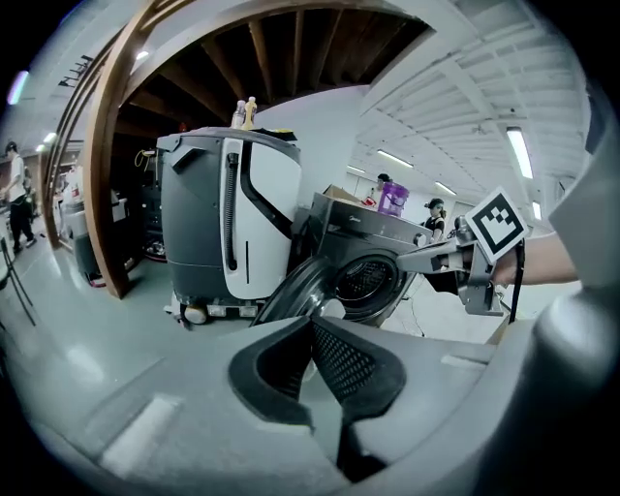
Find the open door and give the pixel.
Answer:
(295, 292)

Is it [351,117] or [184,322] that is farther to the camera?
[351,117]

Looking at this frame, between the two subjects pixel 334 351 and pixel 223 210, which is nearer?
pixel 334 351

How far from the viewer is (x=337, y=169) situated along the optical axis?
5.958 ft

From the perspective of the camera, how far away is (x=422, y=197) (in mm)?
4668

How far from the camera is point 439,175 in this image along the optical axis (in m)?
3.339

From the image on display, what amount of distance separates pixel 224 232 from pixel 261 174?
0.950 ft

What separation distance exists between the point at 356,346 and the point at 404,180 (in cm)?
642.7

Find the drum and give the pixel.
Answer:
(368, 282)

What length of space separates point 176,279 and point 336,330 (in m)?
0.863

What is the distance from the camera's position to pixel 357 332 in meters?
0.081

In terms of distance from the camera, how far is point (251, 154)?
19.79 inches

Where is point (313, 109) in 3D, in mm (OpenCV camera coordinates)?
(57, -1676, 1425)

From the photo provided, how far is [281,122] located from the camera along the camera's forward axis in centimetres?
142.5

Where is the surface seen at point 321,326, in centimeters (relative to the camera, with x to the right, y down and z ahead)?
(0.9, 5.6, 9.3)

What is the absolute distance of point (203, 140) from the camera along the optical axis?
41.8 centimetres

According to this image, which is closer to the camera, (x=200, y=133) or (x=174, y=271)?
(x=200, y=133)

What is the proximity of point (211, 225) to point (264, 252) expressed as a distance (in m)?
0.270

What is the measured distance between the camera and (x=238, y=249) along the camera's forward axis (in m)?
0.631
